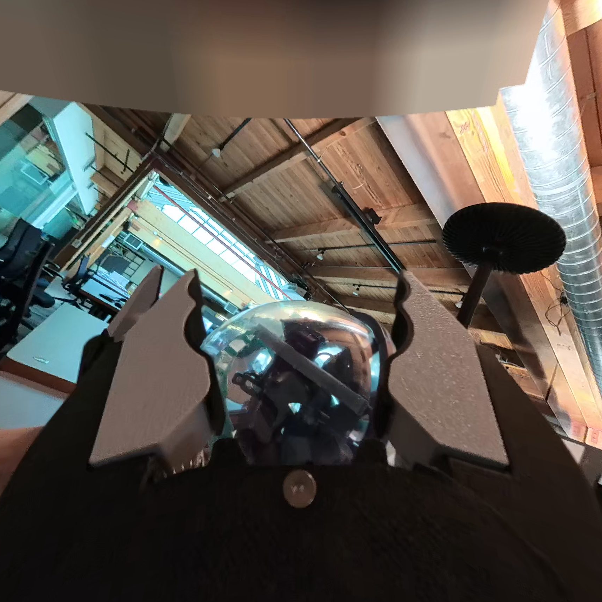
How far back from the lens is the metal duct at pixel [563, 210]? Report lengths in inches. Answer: 64.7 in, roughly.
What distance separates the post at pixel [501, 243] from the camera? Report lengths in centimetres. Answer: 107.8 cm, roughly.
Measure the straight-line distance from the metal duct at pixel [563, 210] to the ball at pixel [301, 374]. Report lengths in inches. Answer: 87.0 in or so.
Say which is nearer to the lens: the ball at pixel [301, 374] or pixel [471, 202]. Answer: The closer one is the ball at pixel [301, 374].
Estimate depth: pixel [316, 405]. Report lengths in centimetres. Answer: I'd say 14.4 cm.
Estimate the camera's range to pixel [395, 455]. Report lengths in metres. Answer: The camera is 0.081 m from pixel [395, 455].
